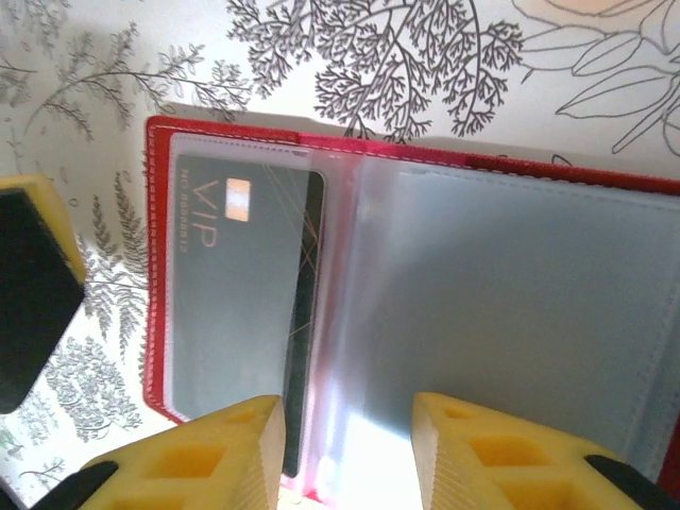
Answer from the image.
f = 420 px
> How far away does the black credit card near (239, 298) sit from the point where this was shot? A rough figure will do.
About 5 in
> From where this photo was taken, how far away is the point at (375, 143)? A rough figure will do.
About 4 in
> In three-dimensional space, how far apart are the card holder near (510, 287) and the point at (11, 186)? A rough figure will do.
About 5 in
> What is the depth separation between the point at (621, 448) and the point at (310, 60), the farther of the two? A rough figure will do.
About 1 in
